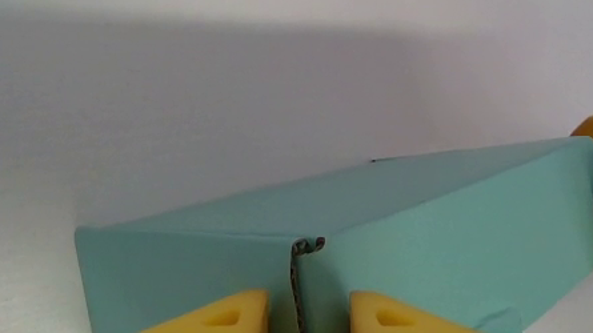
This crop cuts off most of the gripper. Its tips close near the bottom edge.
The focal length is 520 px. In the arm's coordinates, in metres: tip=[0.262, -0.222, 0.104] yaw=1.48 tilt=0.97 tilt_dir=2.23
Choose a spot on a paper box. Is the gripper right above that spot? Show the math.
Paper box: pixel (445, 232)
Where the gripper would land: (204, 294)
Error right in the picture ≈ 0.037 m
Error up in the picture ≈ 0.014 m
Picture right, in the arm's axes = (cos(yaw), sin(yaw)) = (cos(1.48), sin(1.48)) = (0.091, 0.996)
Picture up, in the arm's axes = (-sin(yaw), cos(yaw)) = (-0.996, 0.091)
Move = error right * picture right + error up * picture up = 0.037 * (0.091, 0.996) + 0.014 * (-0.996, 0.091) = (-0.011, 0.038) m
New position = tip + move = (0.262, -0.222) + (-0.011, 0.038) = (0.251, -0.184) m
Distance to move = sqrt((-0.011)^2 + 0.038^2) = 0.040 m
Lined up (within 0.02 m)? 0.040 >= 0.02, so no
